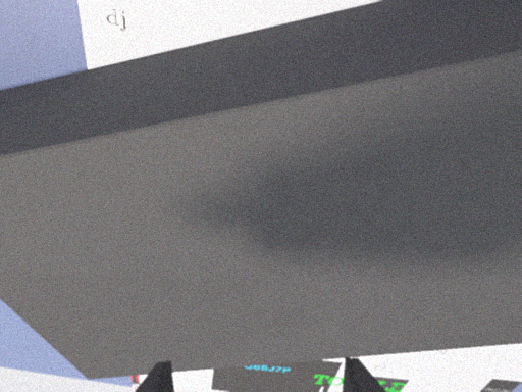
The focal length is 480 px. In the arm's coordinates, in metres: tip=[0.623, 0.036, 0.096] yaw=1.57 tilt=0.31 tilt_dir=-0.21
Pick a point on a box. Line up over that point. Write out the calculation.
Box: pixel (274, 194)
Going straight down, the gripper lands at: (266, 231)
Offset right in the image: about 0.003 m
Offset up in the image: about 0.019 m
Image right, in the arm's axes = (cos(yaw), sin(yaw)) = (cos(1.57), sin(1.57)) = (0.001, 1.000)
Image up, in the arm's axes = (-sin(yaw), cos(yaw)) = (-1.000, 0.001)
Move = offset right * image right + offset up * image up = 0.003 * (0.001, 1.000) + 0.019 * (-1.000, 0.001) = (-0.019, 0.003) m
New position = tip + move = (0.623, 0.036) + (-0.019, 0.003) = (0.604, 0.039) m
Distance to move = sqrt((-0.019)^2 + 0.003^2) = 0.019 m
Lined up to begin with (within 0.02 m)? 0.019 < 0.02, so yes
